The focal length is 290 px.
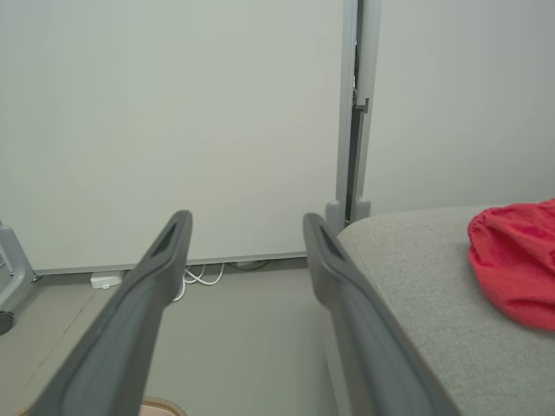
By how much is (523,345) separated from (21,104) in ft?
3.198

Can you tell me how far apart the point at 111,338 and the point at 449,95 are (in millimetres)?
826

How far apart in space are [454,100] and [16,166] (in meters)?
1.123

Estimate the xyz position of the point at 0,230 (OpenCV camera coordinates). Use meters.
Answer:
(-0.816, 0.066, 0.735)

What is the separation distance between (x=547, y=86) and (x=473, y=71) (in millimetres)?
200

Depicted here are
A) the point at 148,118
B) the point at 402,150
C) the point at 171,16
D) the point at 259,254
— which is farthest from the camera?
the point at 259,254

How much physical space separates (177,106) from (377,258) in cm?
54.6

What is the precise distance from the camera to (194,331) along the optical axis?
0.705 meters

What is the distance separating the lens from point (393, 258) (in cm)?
38.6

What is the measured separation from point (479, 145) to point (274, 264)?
654mm

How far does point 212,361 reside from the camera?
63.2 centimetres

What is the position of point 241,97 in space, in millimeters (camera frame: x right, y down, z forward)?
(-87, -259, 657)

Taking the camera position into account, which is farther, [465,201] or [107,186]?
[465,201]

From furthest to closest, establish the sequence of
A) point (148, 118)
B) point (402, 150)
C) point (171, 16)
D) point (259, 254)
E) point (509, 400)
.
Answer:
point (259, 254) → point (402, 150) → point (148, 118) → point (171, 16) → point (509, 400)

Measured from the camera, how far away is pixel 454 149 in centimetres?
75.7

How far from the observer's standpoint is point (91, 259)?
0.816 metres

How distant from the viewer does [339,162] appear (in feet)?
2.460

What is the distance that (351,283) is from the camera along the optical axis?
0.248ft

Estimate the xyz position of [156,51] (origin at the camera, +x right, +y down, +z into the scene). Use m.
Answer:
(-0.269, -0.347, 0.595)

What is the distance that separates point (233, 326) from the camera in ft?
2.367

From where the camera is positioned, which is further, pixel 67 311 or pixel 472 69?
pixel 67 311

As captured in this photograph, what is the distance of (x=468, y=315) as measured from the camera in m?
0.284
